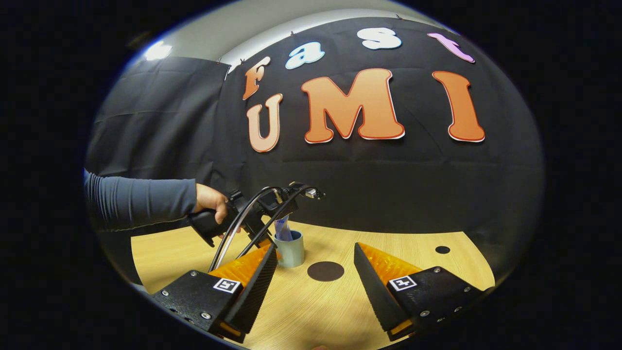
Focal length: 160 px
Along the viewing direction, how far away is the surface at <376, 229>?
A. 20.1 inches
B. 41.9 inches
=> A. 20.1 inches
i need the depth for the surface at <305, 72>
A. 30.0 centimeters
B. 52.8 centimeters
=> B. 52.8 centimeters
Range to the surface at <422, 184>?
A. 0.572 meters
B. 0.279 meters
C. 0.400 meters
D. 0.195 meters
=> C. 0.400 meters
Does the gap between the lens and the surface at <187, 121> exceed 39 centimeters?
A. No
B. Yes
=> B. Yes
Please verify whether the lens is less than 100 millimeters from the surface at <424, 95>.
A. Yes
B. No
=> B. No
